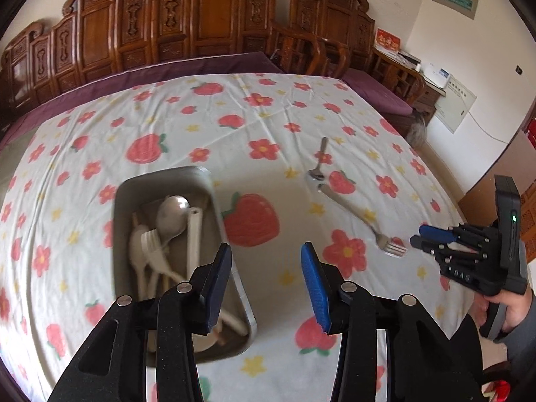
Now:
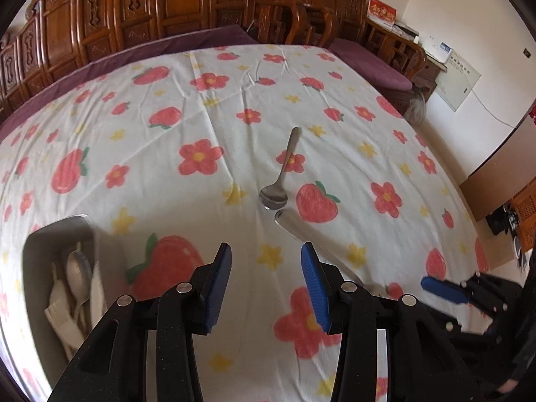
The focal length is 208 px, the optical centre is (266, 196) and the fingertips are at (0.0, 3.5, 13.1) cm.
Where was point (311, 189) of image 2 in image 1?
[337, 174]
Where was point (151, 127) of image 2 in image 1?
[222, 126]
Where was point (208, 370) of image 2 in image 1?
[278, 285]
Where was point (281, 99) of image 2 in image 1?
[312, 117]
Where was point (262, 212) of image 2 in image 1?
[309, 184]
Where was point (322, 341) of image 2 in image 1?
[354, 266]
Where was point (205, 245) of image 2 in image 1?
[274, 200]
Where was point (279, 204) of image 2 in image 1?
[319, 180]
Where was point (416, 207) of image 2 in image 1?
[409, 193]
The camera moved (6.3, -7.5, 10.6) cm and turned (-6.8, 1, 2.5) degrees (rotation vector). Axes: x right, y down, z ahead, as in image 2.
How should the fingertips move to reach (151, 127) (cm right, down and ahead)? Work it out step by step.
In image 1: (222, 126)
Lens distortion: too large to triangulate
Depth by eye ≈ 24.7 cm
Right of the camera ≈ -16.1 cm
Down from the camera ≈ -9.7 cm
From the fingertips = (right, down, depth) - fingertips = (-16.1, -9.7, 24.7) - (0.0, 3.5, 13.1) = (-16.1, -13.2, 11.6) cm
Would the fingertips close on that exact spot? no
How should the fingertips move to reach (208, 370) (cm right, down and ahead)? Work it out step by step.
In image 1: (278, 285)
Lens distortion: too large to triangulate
Depth by eye ≈ 12.6 cm
Right of the camera ≈ -5.1 cm
Down from the camera ≈ 15.0 cm
From the fingertips = (right, down, depth) - fingertips = (-5.1, 15.0, 12.6) - (0.0, 3.5, 13.1) = (-5.1, 11.5, -0.5) cm
Would the fingertips close on that exact spot? no
